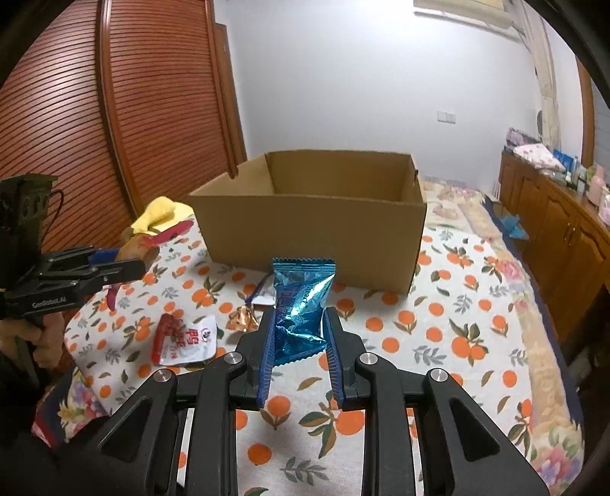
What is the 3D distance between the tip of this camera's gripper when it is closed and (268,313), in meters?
0.027

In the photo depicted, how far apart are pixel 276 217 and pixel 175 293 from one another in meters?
0.199

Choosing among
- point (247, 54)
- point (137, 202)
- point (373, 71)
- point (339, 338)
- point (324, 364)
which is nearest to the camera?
point (339, 338)

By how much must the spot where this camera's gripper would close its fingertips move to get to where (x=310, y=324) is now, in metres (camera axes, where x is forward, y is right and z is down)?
(-0.020, 0.004, -0.002)

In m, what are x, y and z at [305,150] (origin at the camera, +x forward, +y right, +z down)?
(0.442, 0.013, -0.205)

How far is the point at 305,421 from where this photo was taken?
0.165 meters

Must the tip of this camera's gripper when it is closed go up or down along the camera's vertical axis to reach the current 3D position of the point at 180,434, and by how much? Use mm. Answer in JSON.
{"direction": "down", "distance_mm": 23}

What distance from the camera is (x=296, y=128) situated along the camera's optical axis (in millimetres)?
1995

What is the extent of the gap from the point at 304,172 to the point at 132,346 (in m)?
0.439

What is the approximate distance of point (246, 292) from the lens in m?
0.310

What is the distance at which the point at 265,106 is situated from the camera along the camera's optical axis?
1942 mm

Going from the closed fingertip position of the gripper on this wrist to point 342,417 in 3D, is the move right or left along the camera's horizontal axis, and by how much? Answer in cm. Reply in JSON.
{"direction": "right", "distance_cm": 3.7}

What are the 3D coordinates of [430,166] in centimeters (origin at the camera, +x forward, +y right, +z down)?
(176.5, 118.0, -77.7)

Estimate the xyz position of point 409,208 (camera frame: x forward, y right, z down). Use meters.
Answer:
(0.203, 0.105, -0.043)

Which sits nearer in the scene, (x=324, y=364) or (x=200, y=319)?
(x=324, y=364)

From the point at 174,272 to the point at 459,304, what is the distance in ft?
1.428

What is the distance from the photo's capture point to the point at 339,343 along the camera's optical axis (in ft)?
0.282

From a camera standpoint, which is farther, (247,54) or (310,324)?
(247,54)

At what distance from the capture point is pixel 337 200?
227 mm

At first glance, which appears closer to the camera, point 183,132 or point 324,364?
point 324,364

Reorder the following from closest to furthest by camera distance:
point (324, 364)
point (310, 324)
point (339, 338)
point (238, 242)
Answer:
point (339, 338) → point (310, 324) → point (324, 364) → point (238, 242)

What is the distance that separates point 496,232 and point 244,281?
109.5 cm

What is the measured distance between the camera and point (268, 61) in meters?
1.639

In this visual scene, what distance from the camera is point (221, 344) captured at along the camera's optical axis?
24.2cm

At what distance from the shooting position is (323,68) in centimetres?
156.2

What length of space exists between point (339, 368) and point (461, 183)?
91.11 inches

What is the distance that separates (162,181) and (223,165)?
455 millimetres
